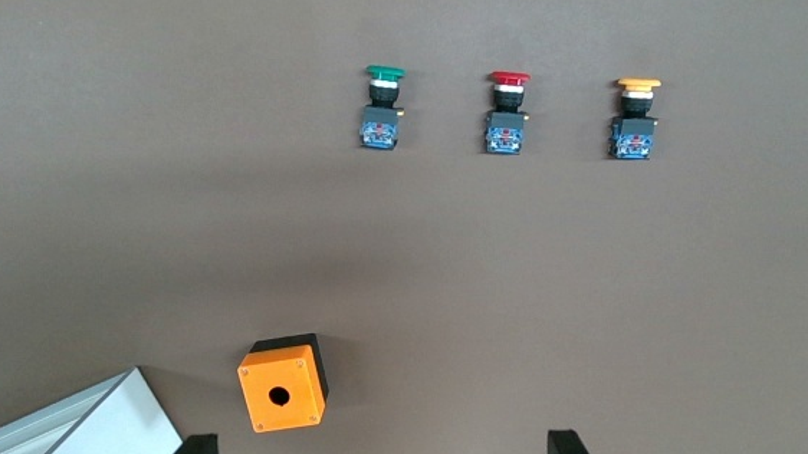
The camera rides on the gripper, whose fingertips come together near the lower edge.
### Depth to the orange box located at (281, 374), please. Report lengths in mm. Return JSON.
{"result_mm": 567}

### The orange box: left or right of the hand? Return JSON.
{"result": "left"}

